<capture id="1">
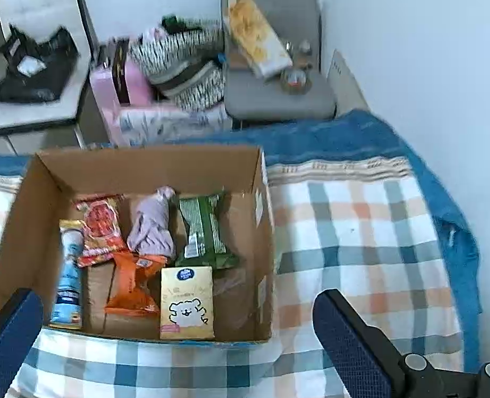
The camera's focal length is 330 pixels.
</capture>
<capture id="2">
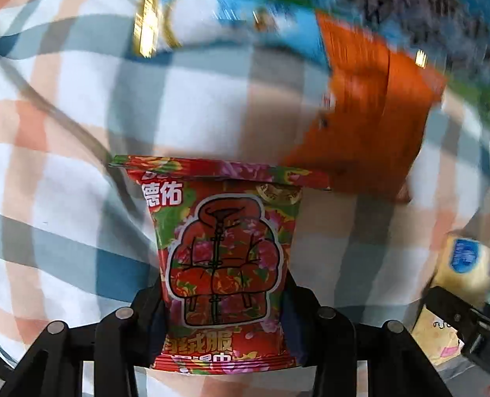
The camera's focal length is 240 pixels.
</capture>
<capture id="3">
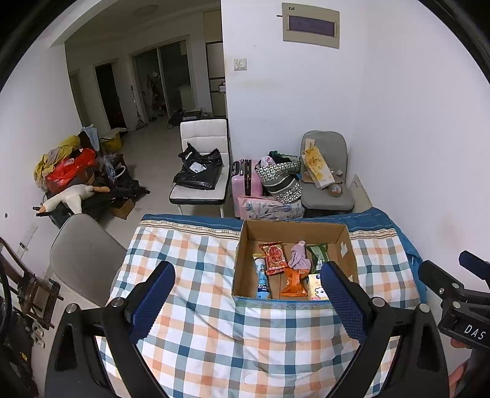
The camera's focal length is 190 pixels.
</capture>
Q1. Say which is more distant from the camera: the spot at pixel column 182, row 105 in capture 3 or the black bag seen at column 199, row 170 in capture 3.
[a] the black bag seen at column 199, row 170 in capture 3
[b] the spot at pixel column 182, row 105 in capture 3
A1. b

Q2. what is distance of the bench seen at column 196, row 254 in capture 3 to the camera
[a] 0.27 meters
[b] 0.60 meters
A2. b

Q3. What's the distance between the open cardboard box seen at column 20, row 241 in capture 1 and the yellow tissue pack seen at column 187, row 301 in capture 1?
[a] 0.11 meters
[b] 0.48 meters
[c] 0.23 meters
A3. c

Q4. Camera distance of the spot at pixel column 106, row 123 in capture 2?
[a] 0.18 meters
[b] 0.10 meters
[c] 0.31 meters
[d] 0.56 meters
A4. b

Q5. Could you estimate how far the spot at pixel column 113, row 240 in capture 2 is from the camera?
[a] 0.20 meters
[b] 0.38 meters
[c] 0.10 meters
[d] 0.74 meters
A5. c

